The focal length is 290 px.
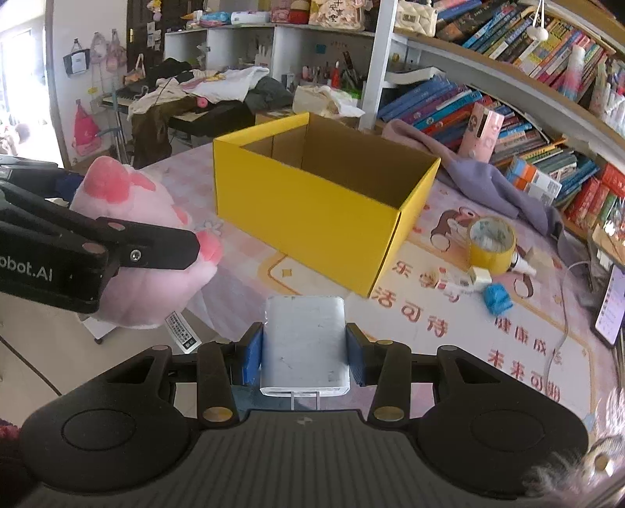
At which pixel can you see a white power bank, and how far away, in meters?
(304, 344), 0.123 meters

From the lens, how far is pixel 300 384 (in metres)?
0.112

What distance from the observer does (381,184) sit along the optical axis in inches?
17.57

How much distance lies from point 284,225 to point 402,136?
44.7cm

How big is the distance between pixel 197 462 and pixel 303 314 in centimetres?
9.2

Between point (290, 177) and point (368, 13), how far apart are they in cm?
68.9

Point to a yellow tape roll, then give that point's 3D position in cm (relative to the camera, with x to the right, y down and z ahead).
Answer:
(490, 242), at (29.3, -2.9, 38.7)

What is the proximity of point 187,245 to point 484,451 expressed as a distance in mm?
123

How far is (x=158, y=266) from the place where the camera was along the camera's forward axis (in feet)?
0.357

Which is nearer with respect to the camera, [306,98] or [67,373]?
[306,98]

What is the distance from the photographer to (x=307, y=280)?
0.328 meters

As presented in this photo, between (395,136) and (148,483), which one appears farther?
(395,136)

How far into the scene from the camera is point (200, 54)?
3.456 ft

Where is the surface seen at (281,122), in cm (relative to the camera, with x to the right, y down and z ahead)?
(-3.2, -20.6, 40.3)

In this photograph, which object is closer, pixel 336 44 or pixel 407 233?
pixel 407 233

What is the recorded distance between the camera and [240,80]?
2.394 feet

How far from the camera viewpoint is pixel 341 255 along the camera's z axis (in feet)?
0.995

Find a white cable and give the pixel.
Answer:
(566, 327)

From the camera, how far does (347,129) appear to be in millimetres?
430

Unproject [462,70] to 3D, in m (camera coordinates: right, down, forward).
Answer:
(0.489, -0.583, 0.656)
